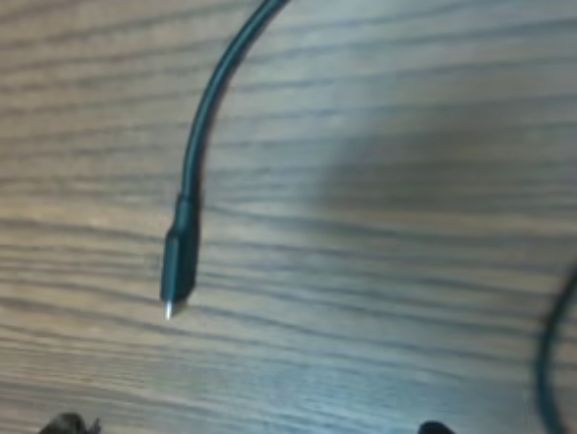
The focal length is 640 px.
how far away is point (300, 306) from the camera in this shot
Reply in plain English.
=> The distance from the camera to point (300, 306) is 8.2 inches.
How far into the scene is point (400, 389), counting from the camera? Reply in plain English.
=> Point (400, 389) has a depth from the camera of 8.1 inches.
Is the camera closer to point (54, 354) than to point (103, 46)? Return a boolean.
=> false
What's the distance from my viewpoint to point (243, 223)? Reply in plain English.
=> Point (243, 223) lies at roughly 8.1 inches from the camera.
